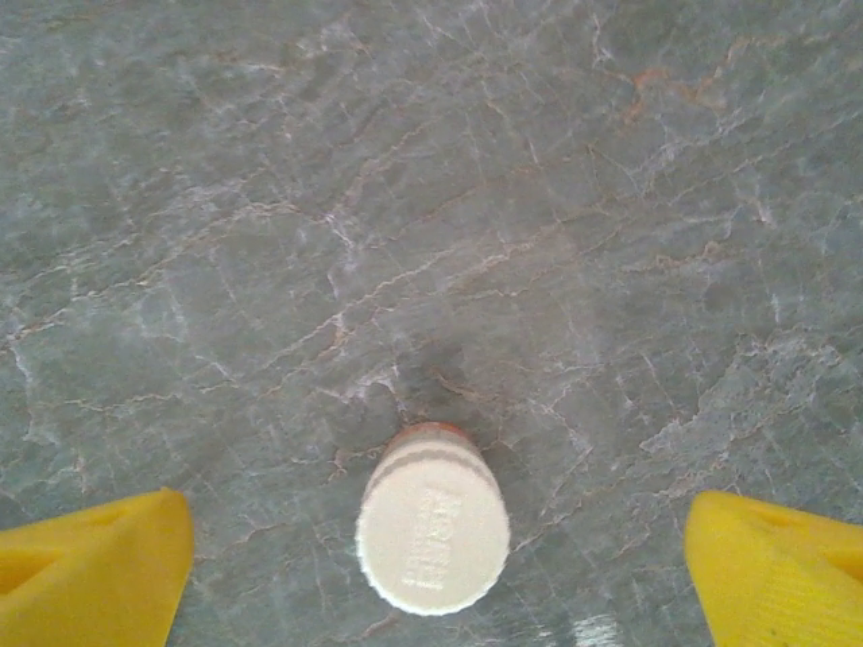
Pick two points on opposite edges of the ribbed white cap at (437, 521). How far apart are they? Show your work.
True size: about 4.1 cm
Endpoints: (362, 496), (508, 545)
Size in pixels = sqrt((508 - 362)^2 + (545 - 496)^2) = 154 px
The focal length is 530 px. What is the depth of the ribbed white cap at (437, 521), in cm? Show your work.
Distance = focal length * true size / size in pixels = 530 * 4.1 / 154 = 14.1 cm
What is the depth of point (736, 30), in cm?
24.0
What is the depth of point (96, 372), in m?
0.222
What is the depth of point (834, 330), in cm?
22.9
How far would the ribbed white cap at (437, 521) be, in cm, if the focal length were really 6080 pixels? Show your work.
Distance = focal length * true size / size in pixels = 6080 * 4.1 / 154 = 161.9 cm
